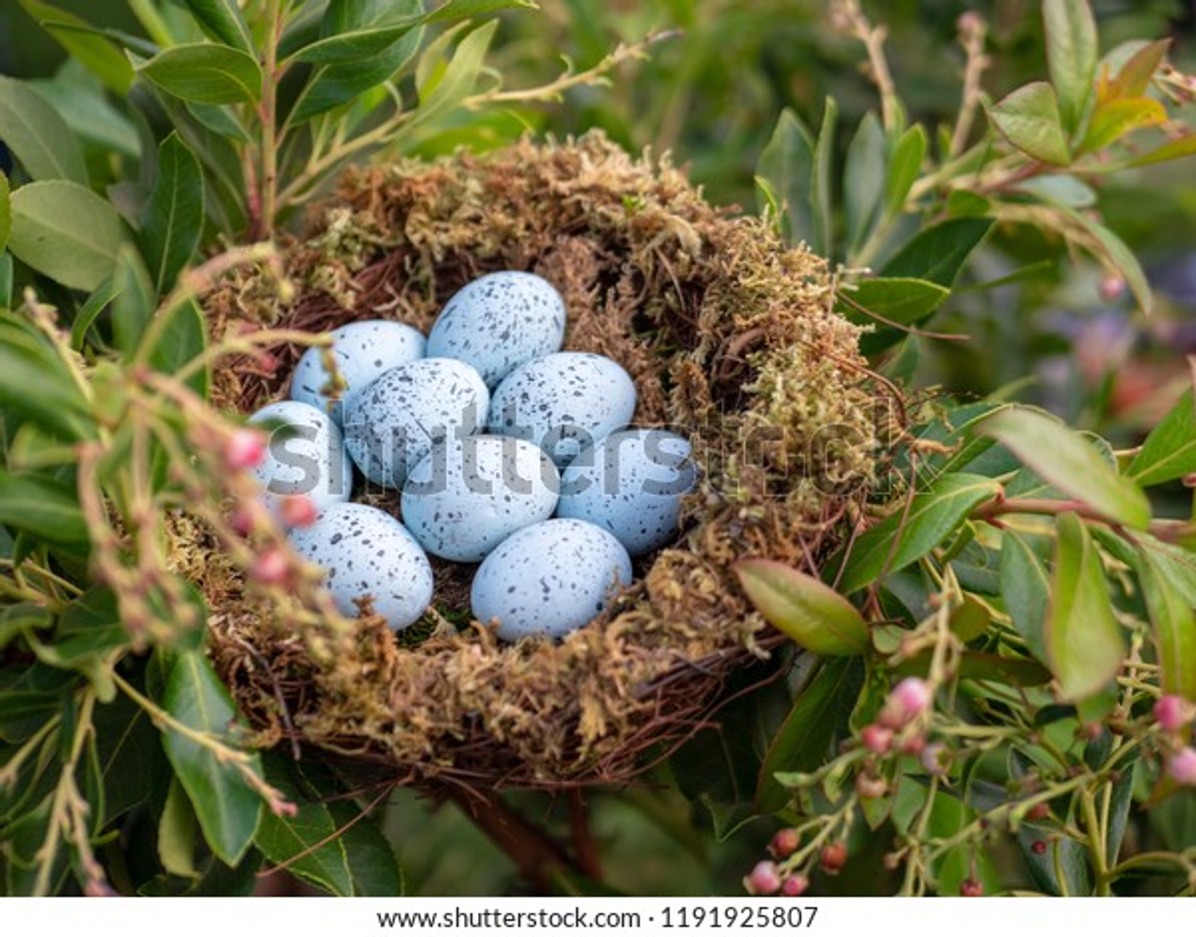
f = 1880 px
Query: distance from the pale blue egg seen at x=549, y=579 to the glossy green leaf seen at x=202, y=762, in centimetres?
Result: Estimated: 7.7 centimetres.
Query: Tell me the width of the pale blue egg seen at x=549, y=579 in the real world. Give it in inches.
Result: I'd estimate 0.8 inches.
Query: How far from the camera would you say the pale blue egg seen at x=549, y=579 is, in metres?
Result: I'd say 0.350 metres.
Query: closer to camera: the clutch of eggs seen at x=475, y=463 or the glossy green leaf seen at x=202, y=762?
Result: I'd say the glossy green leaf.
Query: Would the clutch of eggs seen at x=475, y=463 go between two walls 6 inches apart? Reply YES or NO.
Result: YES
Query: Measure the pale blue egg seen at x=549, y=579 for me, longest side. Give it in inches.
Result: I'd say 1.2 inches.
